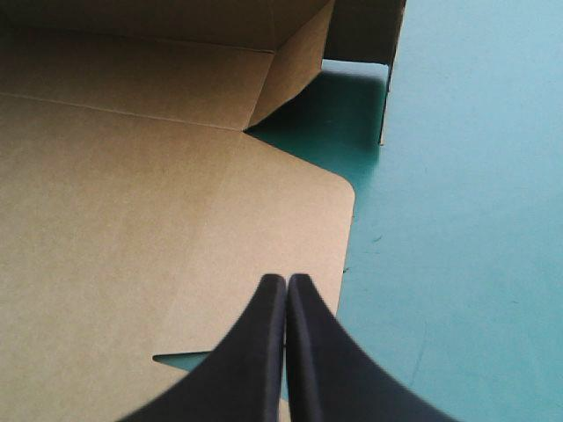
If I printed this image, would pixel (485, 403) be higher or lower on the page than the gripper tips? Lower
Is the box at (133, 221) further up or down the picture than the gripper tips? Up
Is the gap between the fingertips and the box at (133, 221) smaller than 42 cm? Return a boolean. True
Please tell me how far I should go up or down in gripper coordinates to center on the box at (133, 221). Down: 5.1 cm
